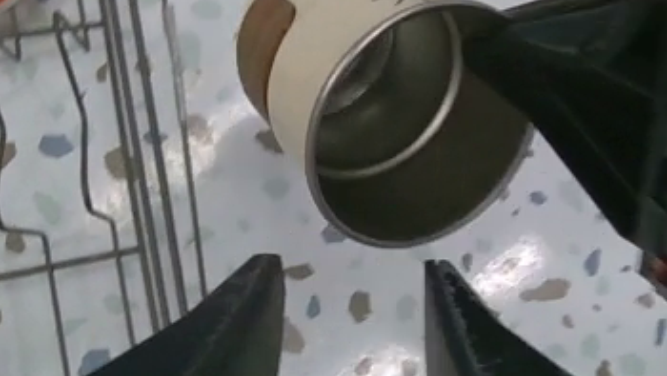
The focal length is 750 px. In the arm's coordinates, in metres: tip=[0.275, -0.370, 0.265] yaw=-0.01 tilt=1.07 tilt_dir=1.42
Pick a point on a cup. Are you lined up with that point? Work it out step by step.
Cup: at (412, 176)
Spot straight below the gripper: (252, 296)
Gap right in the picture ≈ 0.039 m
Gap up in the picture ≈ 0.036 m
Picture right, in the arm's axes = (cos(yaw), sin(yaw)) = (cos(-0.01), sin(-0.01)) = (1.000, -0.010)
Picture up, in the arm's axes = (-sin(yaw), cos(yaw)) = (0.010, 1.000)
Move = gap right × picture right + gap up × picture up = 0.039 × (1.000, -0.010) + 0.036 × (0.010, 1.000) = (0.039, 0.036) m
New position = tip + move = (0.275, -0.370) + (0.039, 0.036) = (0.314, -0.334) m
Length of the move = √(0.039² + 0.036²) = 0.053 m
Lined up (within 0.02 m)? 0.053 ≥ 0.02, so no
